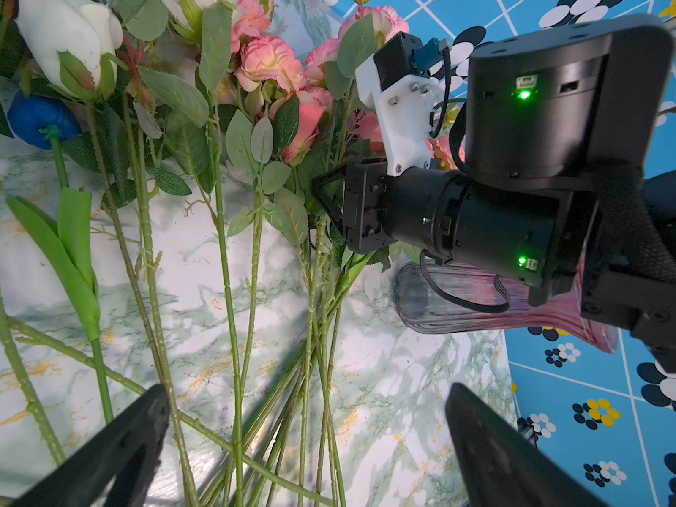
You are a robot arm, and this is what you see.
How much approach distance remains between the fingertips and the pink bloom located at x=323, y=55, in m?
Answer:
0.300 m
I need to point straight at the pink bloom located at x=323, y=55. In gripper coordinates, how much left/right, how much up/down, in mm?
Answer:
Right 24 mm and up 115 mm
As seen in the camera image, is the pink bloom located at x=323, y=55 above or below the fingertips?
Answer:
Above
